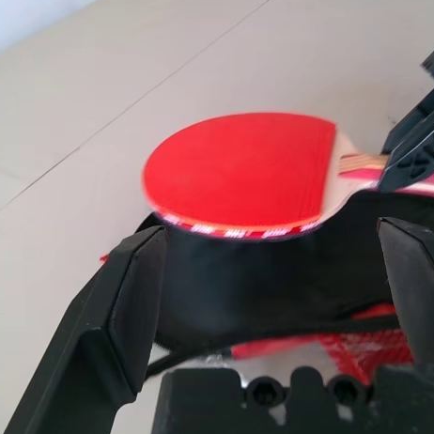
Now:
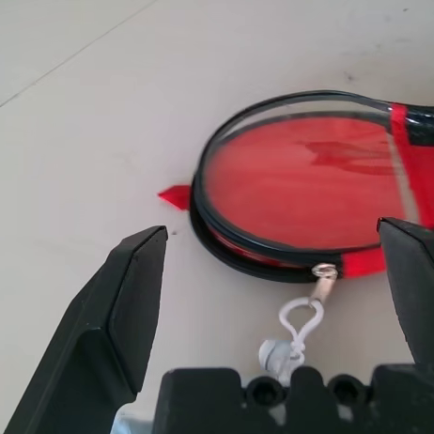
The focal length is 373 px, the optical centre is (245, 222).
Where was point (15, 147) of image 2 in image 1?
[76, 196]
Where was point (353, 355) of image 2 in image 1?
hidden
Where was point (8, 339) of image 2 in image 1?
hidden
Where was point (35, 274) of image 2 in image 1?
hidden
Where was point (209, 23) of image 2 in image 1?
[246, 75]
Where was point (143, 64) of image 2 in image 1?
[187, 116]
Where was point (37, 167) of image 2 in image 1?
[94, 214]
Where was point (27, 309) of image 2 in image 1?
hidden
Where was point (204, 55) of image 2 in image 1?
[242, 105]
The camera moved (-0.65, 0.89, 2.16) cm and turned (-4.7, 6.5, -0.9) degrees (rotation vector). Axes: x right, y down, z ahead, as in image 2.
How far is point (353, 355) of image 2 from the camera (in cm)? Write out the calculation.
In image 1: hidden, so can't triangulate
Estimated depth ≈ 21.8 cm
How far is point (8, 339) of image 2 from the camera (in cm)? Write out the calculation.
In image 1: hidden, so can't triangulate
Estimated depth ≈ 24.2 cm
